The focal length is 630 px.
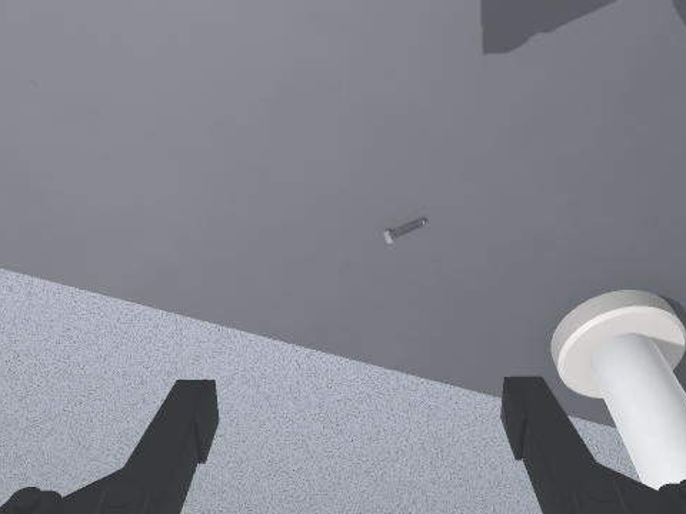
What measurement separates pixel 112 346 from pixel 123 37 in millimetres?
1507

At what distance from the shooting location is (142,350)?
1.71 metres

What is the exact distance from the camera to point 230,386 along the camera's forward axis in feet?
5.91

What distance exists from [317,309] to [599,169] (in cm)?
20.1

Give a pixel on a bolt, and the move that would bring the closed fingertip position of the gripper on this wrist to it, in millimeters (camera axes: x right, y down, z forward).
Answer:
[403,230], offset (34, -47, 251)

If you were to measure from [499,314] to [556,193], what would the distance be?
100 mm

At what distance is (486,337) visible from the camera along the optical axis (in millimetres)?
452

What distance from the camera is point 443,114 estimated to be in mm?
352

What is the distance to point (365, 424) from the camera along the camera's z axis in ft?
6.27

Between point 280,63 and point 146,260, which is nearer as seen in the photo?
point 280,63

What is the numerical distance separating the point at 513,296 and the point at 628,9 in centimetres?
19.1

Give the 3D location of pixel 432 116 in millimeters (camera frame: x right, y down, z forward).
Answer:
(50, -79, 352)

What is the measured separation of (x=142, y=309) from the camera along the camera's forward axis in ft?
5.35

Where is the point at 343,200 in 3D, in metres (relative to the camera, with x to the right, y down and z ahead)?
(0.000, -0.034, 0.383)

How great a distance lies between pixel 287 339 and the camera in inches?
17.66

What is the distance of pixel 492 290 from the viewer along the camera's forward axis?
1.399 ft
